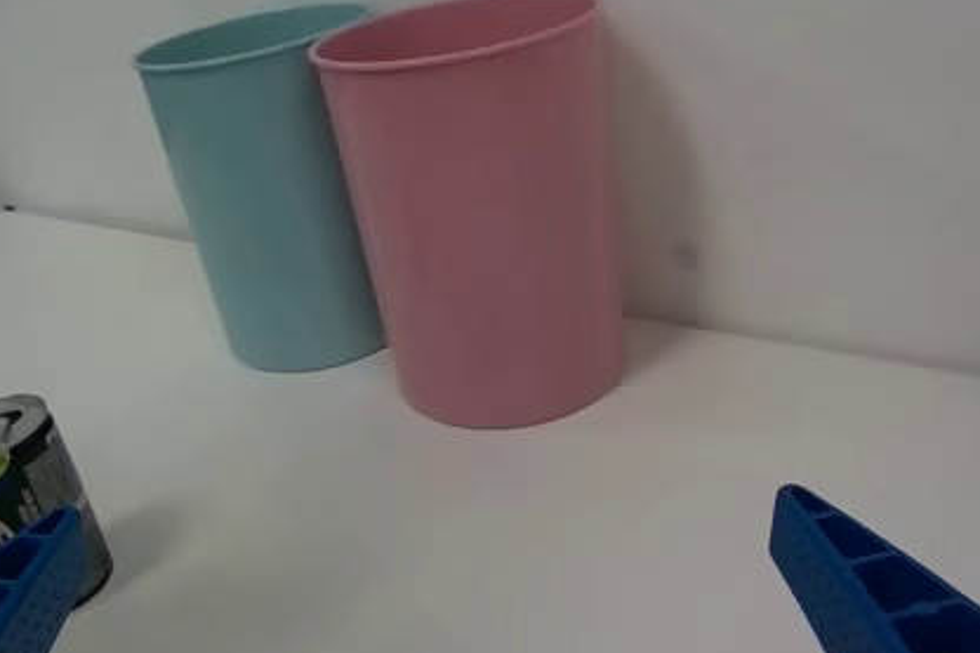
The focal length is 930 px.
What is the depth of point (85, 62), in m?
0.909
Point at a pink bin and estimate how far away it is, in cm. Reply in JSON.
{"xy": [486, 203], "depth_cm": 48.1}
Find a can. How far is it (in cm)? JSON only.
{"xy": [27, 496], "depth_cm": 43.3}
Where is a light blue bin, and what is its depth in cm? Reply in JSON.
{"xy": [276, 187], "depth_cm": 58.3}
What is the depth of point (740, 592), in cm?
39.8
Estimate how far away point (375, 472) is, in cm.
52.5
